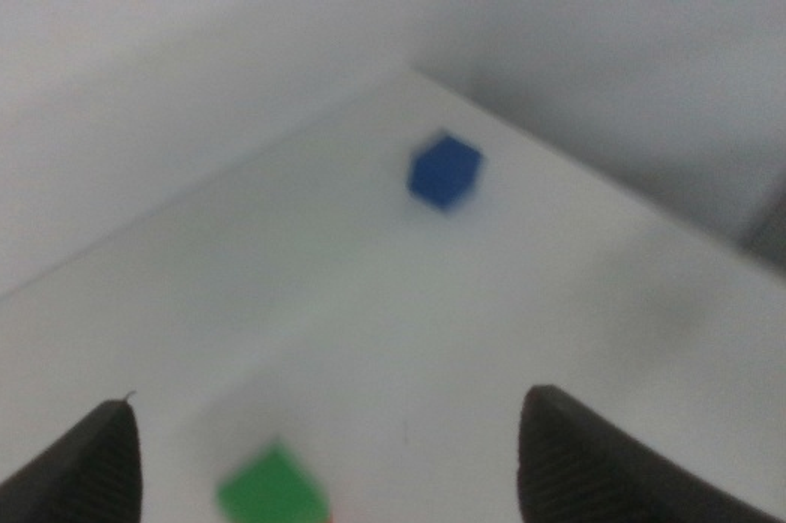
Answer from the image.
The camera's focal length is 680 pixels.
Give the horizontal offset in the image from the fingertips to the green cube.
For the green cube: 2.4 centimeters left.
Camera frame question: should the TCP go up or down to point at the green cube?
Down, as the camera sees it.
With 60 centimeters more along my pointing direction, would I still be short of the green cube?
No.
